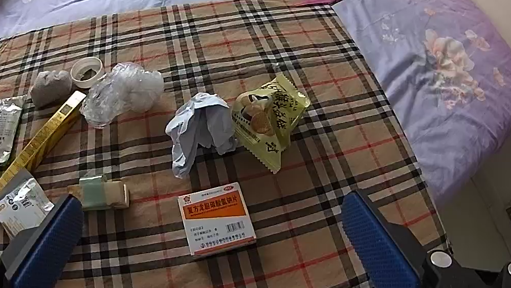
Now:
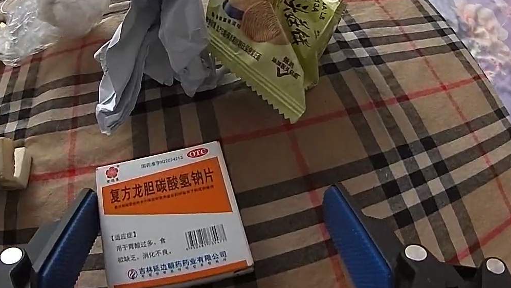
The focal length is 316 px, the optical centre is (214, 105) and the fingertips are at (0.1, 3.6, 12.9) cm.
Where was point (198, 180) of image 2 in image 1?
[230, 201]
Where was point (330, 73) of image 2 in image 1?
[298, 139]
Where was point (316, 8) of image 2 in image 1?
[291, 105]
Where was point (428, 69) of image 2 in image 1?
[361, 134]
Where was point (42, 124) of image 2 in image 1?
[131, 169]
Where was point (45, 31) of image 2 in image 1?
[121, 106]
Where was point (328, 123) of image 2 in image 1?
[294, 170]
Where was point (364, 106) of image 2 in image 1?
[315, 159]
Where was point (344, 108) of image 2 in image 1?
[303, 161]
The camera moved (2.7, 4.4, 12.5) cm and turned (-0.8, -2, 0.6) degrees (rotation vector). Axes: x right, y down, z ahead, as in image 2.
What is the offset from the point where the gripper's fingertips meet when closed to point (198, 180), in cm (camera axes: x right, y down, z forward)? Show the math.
Match in image 1: (230, 201)
Lens distortion: small
Corrected for the turn = (230, 201) rotated by (0.8, 2, -0.6) degrees = (242, 196)
Shift in x = 242 - 198 = 44 px
Pixels from centre = 242 - 214 = 28 px
Depth = (focal length * move right - pixels from centre * move ahead) / shift = (316 * 2.7 - 28 * 12.5) / 44 = (853.2 - 350) / 44 = 503.2 / 44 = 11.4 cm
Right of the camera = (x - centre x) * depth / focal length = (198 - 214) * 11.4 / 316 = -0.6 cm
Down from the camera = (y - centre y) * depth / focal length = (180 - 105) * 11.4 / 316 = 2.7 cm
From the fingertips = (right, down, depth) - fingertips = (-0.6, 2.7, 11.4) - (0.1, 3.6, 12.9) = (-0.7, -0.9, -1.5) cm
Between the fingers? maybe
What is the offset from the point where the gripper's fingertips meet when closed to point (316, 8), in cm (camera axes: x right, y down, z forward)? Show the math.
Match in image 1: (291, 105)
Lens distortion: too large to triangulate
Estimated depth ~ 14.5 cm
Right of the camera ~ 5.1 cm
Down from the camera ~ -4.8 cm
From the fingertips = (right, down, depth) - fingertips = (5.1, -4.8, 14.5) - (0.1, 3.6, 12.9) = (5.0, -8.4, 1.6) cm
Between the fingers? no
